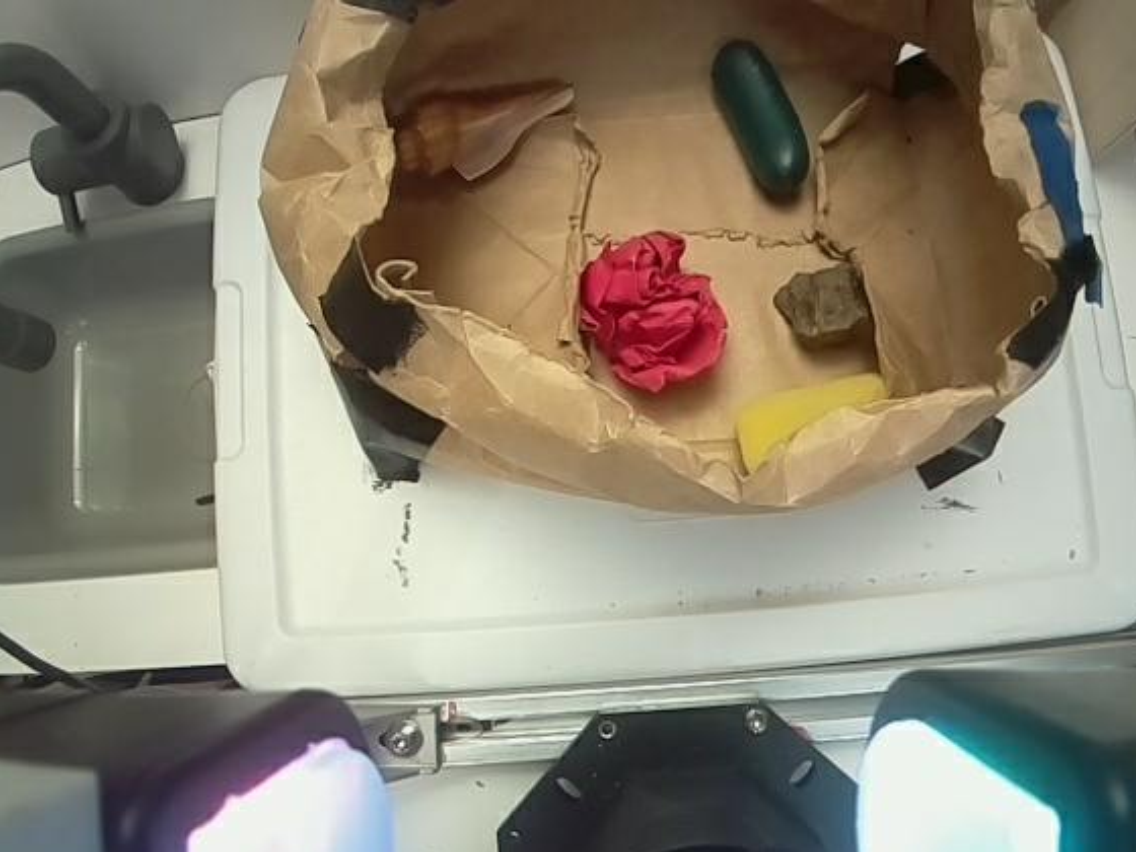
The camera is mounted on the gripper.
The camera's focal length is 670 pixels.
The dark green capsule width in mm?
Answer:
27 mm
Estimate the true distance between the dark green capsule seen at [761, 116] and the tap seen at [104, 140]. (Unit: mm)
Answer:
303 mm
